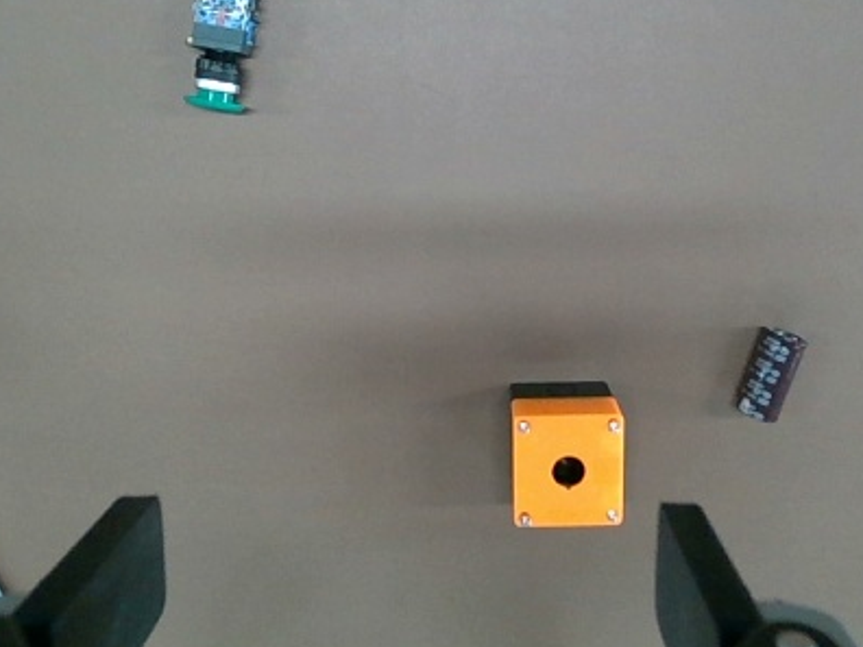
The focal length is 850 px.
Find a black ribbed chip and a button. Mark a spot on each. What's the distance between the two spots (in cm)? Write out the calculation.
Black ribbed chip: pixel (768, 375), depth ~ 57.7 cm
Button: pixel (223, 49), depth ~ 54.0 cm
Offset across the image ~ 42.2 cm
Depth offset = 57.7 - 54.0 = 3.7 cm
Distance = sqrt(offset across the image**2 + depth offset**2) = sqrt(42.2**2 + 3.7**2) = 42.4 cm
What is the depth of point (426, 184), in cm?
58.1
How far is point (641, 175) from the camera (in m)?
0.579
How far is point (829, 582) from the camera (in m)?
0.630
